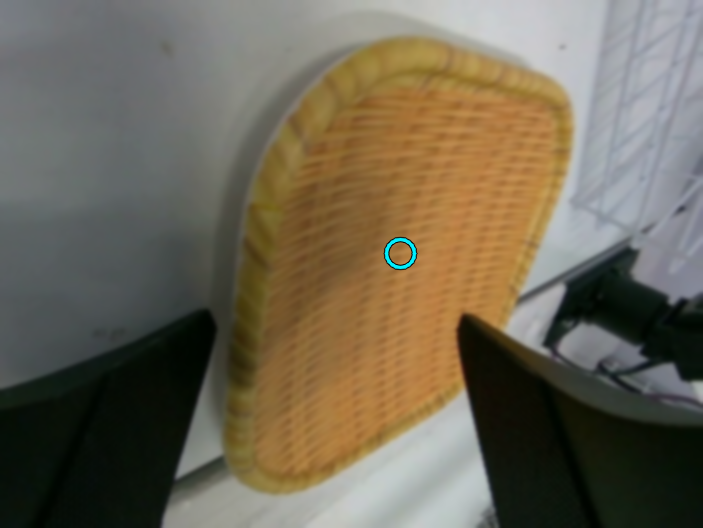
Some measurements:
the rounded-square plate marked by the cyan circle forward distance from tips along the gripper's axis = 4 cm.
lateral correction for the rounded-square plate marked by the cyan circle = Right: 3 cm.
